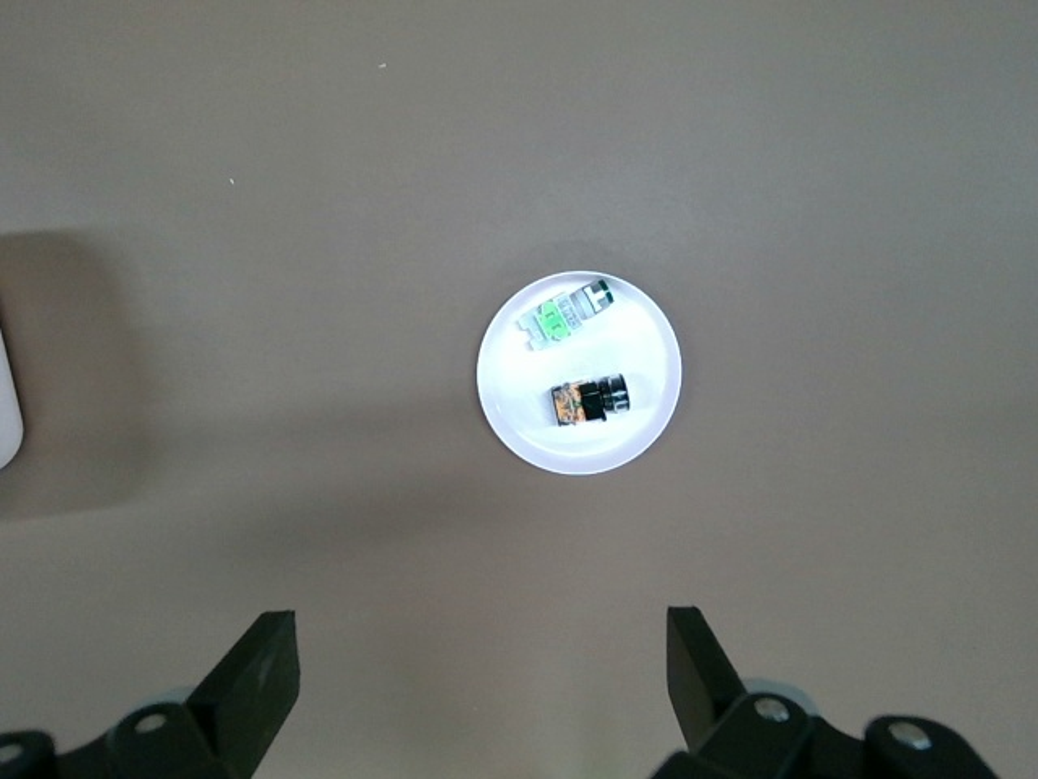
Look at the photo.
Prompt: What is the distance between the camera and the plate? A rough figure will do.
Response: 58 centimetres

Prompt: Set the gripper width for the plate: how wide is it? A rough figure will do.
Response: 19 centimetres

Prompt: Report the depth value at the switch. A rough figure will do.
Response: 56 centimetres

